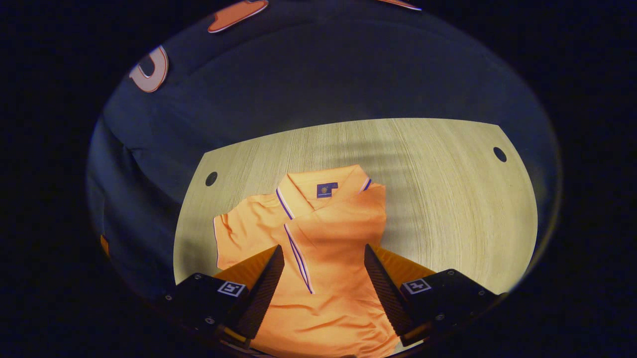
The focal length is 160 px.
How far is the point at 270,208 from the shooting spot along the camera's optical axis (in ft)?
0.987

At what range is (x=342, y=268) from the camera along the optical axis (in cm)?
20.9

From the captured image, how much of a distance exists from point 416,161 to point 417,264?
0.257 metres

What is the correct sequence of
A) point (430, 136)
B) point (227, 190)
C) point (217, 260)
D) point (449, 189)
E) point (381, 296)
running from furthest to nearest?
1. point (227, 190)
2. point (430, 136)
3. point (217, 260)
4. point (449, 189)
5. point (381, 296)

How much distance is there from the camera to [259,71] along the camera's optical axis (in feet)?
0.725

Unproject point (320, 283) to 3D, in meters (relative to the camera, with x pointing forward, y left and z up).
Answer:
(0.202, -0.003, -0.174)

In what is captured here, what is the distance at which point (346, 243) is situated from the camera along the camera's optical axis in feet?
0.758

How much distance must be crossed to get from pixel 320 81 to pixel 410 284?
0.358m

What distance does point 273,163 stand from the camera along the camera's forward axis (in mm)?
377

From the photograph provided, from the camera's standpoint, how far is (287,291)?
0.201 meters

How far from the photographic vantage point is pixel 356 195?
26.6cm

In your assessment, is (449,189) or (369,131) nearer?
(449,189)

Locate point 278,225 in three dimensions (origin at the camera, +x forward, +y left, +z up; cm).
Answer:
(27.7, 7.3, -8.9)

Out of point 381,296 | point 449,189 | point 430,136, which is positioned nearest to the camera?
point 381,296

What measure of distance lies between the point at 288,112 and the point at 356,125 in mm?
174

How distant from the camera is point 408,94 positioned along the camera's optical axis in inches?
10.42

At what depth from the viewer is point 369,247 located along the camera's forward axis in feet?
0.447

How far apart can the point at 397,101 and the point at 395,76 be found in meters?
0.083

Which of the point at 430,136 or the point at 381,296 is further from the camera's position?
the point at 430,136

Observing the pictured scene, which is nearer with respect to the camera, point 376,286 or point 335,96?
point 376,286

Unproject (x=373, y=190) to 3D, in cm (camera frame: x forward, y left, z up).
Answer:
(26.6, -9.4, -1.5)

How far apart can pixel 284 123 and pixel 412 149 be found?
0.327 m

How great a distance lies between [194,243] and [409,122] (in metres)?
0.678
